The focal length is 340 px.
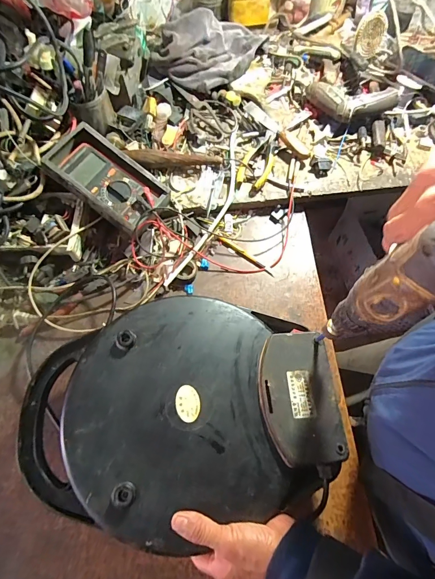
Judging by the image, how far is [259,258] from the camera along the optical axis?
633mm

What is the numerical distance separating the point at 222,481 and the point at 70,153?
586mm

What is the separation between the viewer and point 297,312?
59.3 centimetres

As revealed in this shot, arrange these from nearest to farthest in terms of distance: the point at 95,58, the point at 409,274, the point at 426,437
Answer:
the point at 409,274 → the point at 426,437 → the point at 95,58

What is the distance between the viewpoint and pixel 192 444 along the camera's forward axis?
16.24 inches

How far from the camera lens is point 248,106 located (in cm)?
68.9

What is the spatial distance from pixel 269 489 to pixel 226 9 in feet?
3.29

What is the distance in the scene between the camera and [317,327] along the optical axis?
586 mm

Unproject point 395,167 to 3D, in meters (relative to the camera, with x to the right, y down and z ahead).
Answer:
(0.355, -0.243, 0.674)

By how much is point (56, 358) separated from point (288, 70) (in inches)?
30.33

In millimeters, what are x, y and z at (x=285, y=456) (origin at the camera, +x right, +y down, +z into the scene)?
(82, 202, 408)

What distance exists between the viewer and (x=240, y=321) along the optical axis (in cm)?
48.9

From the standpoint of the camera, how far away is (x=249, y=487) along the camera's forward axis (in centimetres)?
40.3

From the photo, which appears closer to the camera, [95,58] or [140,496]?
[140,496]

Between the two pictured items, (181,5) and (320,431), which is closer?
(320,431)

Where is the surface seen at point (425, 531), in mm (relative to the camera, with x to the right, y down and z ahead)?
(198, 231, 321)

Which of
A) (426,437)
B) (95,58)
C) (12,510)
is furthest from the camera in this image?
(95,58)

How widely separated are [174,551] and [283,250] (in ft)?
1.59

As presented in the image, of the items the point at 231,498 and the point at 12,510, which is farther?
the point at 12,510

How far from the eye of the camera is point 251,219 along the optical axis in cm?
66.7

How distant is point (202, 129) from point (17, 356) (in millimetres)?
571

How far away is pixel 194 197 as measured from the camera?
64.9 cm

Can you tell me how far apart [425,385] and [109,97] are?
756 millimetres
